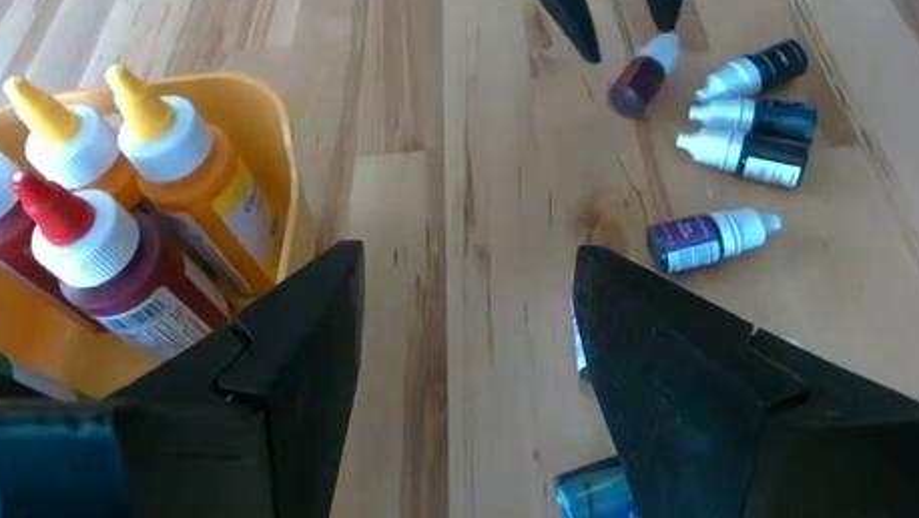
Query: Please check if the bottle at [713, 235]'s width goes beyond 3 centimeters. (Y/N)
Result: N
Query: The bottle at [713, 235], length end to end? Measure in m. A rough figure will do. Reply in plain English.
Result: From one end to the other, the bottle at [713, 235] is roughly 0.05 meters.
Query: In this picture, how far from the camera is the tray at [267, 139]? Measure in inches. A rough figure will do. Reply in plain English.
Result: Seen from the camera, the tray at [267, 139] lies at a depth of 10 inches.
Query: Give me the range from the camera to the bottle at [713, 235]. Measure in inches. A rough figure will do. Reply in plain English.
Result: The range from the camera to the bottle at [713, 235] is 10 inches.
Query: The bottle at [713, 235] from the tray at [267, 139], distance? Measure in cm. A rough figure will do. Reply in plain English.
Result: As the crow flies, the bottle at [713, 235] to the tray at [267, 139] is 17 centimeters.
